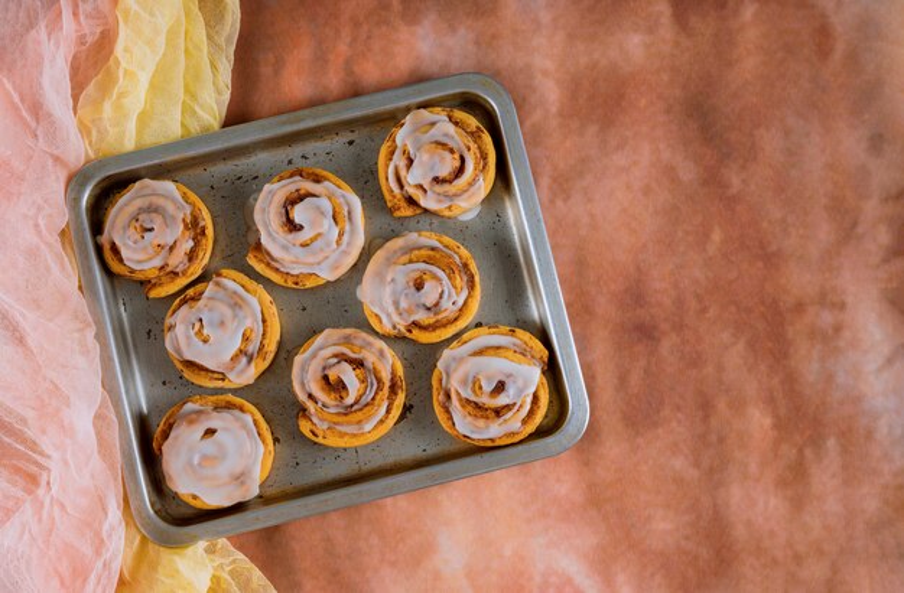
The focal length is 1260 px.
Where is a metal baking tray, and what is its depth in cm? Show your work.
Pixel: (324, 308)
Opposite edges: (107, 381), (545, 234)
Size in pixels = √((545 − 107)² + (381 − 234)²) = 462 px
Actual size ≈ 29.4 cm
Depth = focal length × actual size / size in pixels = 1260 × 29.4 / 462 = 80.2 cm
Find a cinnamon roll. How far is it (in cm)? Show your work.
Pixel: (420, 287)
Opposite edges: (358, 297), (478, 279)
Size in pixels = √((478 − 358)² + (297 − 279)²) = 121 px
Actual size ≈ 7.6 cm
Depth = focal length × actual size / size in pixels = 1260 × 7.6 / 121 = 79.1 cm
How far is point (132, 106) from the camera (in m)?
0.783
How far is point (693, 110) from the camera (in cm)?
81.9
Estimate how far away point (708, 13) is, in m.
0.822
